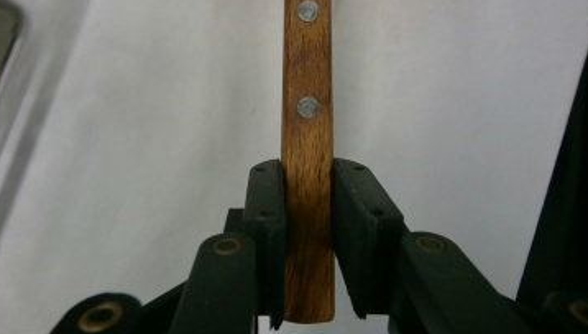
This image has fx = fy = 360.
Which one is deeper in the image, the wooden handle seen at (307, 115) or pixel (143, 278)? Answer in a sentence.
Ranking pixel (143, 278) and the wooden handle seen at (307, 115) by depth, the farther comes out as pixel (143, 278).
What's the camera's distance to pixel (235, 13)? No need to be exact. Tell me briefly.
Pixel (235, 13) lies at roughly 6 inches from the camera.
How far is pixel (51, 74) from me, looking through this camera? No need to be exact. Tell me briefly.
The distance between the lens and pixel (51, 74) is 6 inches.
